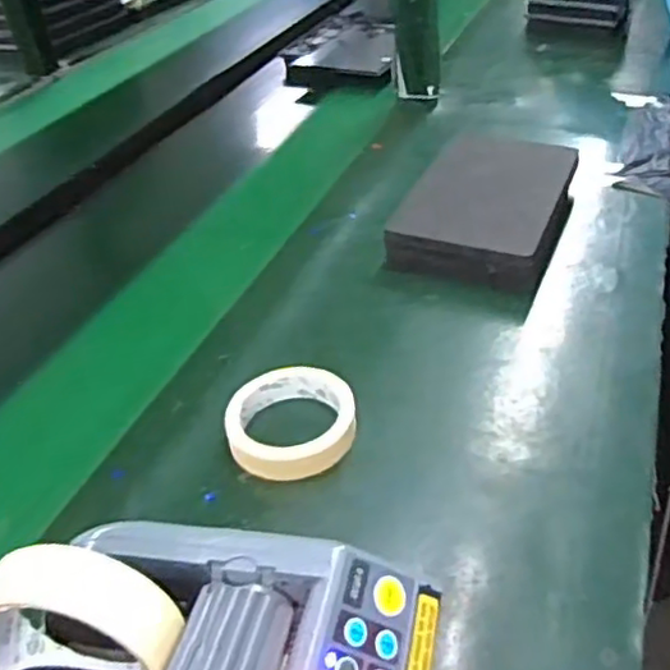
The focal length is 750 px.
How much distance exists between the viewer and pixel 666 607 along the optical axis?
1.21 metres

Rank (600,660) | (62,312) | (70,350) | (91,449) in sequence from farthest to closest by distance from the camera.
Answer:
(62,312) → (70,350) → (91,449) → (600,660)

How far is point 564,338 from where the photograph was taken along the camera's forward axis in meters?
0.66

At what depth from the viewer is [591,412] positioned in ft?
1.94

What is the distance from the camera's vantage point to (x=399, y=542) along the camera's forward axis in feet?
1.72

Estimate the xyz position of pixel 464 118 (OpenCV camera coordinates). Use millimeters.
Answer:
(185, -309, 1041)

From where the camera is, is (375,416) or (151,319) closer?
(375,416)

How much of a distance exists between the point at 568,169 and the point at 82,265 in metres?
0.61

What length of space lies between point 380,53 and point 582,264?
679mm

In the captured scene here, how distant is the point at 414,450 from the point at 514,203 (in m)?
0.31

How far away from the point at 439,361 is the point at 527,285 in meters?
0.12

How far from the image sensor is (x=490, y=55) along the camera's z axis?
1.28 metres

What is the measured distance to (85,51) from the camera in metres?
1.41

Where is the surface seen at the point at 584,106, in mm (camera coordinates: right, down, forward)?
(366, -333, 1054)

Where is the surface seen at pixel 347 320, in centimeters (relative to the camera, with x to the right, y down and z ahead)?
(1.2, -1.5, 72.0)

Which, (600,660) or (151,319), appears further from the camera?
(151,319)

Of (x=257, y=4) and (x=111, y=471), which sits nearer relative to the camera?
(x=111, y=471)

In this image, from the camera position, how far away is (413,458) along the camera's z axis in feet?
1.92

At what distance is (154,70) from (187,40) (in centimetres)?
13.2

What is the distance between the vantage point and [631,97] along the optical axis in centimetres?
105.8

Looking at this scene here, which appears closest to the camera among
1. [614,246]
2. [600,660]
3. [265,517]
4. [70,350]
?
[600,660]

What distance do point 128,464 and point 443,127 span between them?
66.3 cm

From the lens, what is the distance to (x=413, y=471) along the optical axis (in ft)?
1.89
